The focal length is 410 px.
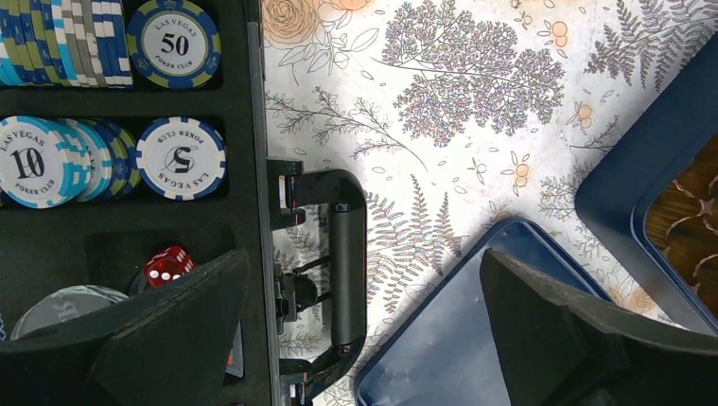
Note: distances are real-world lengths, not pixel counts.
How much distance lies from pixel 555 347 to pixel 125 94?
194mm

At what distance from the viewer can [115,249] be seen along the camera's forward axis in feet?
0.663

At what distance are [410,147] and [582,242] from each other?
0.159m

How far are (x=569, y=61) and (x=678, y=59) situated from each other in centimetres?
9.2

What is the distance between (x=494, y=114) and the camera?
10.70 inches

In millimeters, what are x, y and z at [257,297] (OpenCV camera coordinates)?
(-53, 50, 215)

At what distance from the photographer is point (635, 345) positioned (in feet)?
0.204

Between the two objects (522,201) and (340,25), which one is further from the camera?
(522,201)

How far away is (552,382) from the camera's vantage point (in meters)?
0.090

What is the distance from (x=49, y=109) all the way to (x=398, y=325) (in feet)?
0.776

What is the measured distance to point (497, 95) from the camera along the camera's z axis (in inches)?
10.59

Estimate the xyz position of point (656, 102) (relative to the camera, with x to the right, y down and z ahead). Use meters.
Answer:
(0.218, -0.074, 0.289)

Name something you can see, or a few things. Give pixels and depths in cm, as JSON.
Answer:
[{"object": "red die", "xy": [168, 265], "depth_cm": 20.2}]

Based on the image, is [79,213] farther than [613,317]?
Yes

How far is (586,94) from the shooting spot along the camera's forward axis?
280mm

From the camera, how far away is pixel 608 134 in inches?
11.44

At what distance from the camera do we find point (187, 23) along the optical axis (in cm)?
18.6

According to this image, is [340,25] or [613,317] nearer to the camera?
[613,317]
